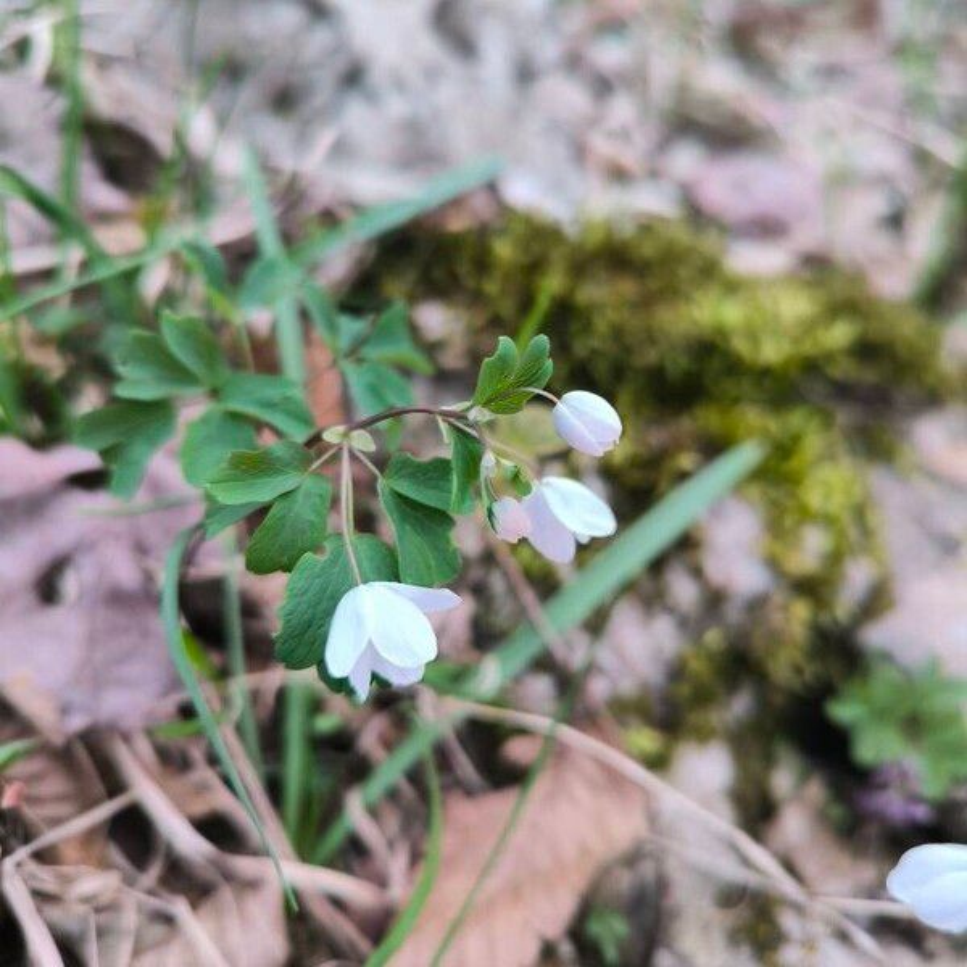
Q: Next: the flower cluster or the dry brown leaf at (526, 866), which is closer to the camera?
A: the flower cluster
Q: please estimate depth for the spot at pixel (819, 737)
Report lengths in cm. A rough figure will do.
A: 28 cm
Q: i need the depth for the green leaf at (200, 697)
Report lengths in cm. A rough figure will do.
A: 21 cm
